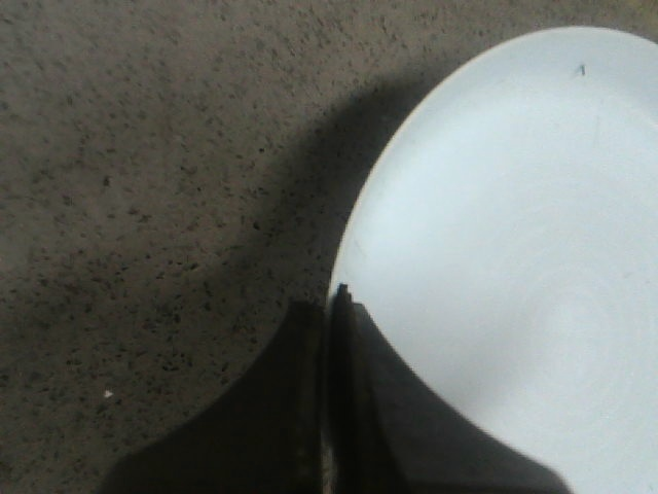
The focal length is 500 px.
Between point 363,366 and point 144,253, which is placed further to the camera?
point 144,253

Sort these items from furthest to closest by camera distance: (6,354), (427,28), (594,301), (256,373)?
(427,28) > (594,301) > (6,354) > (256,373)

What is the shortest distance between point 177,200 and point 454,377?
0.11 metres

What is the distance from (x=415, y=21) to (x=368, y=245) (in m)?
0.12

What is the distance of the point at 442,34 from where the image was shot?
0.23m

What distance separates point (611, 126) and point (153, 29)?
17.1 cm

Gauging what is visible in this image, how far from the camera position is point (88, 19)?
7.21 inches

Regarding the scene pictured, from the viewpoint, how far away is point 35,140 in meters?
0.17

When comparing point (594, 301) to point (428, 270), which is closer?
point (428, 270)

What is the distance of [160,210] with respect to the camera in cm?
17.6

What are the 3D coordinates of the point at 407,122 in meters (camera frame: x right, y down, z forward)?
(0.023, -0.030, 0.151)

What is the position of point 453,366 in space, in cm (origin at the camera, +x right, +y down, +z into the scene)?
(4.0, 4.6, 16.3)

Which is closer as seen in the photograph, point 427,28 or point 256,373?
point 256,373

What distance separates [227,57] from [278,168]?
0.05 meters

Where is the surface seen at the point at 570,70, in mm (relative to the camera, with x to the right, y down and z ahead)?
(78, -50, 166)

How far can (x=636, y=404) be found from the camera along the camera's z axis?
0.605 ft

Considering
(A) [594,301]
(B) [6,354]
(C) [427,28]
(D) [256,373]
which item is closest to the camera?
(D) [256,373]

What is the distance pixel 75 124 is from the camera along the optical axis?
0.570ft

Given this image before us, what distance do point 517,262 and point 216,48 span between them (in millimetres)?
136

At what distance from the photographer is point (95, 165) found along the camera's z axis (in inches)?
6.81

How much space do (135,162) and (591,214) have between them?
6.39 inches

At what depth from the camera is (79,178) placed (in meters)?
0.17

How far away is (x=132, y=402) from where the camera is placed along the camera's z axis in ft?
0.53
